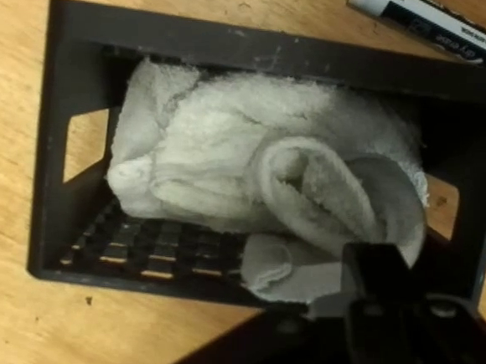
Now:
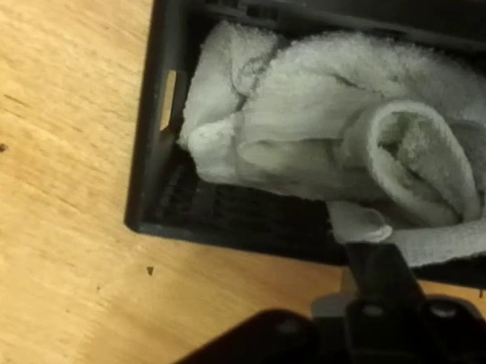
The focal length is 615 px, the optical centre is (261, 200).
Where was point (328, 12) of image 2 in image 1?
[217, 59]
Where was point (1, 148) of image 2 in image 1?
out of view
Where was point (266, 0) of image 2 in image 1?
[155, 52]
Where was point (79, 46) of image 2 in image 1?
[13, 80]
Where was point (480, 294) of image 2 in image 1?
hidden
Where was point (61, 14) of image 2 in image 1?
out of view
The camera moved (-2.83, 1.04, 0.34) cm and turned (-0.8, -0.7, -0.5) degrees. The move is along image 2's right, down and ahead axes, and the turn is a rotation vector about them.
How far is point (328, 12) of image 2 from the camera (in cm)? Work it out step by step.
Match in image 1: (217, 59)
Lens distortion: small
With the camera's turn undone = (217, 59) rotated by (0.8, 0.7, 0.5) degrees = (226, 50)
Shift in x = 226 - 328 = -102 px
Pixels from centre = 226 - 261 = -35 px
Depth = (focal length × move right - pixels from centre × move ahead) / shift = (615 × (-2.83) - (-35) × 0.34) / (-102) = (-1740.45 - (-11.9)) / (-102) = -1728.55 / (-102) = 16.9 cm
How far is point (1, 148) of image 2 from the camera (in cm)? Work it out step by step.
Match in image 1: out of view, so can't triangulate
Estimated depth ≈ 29.6 cm
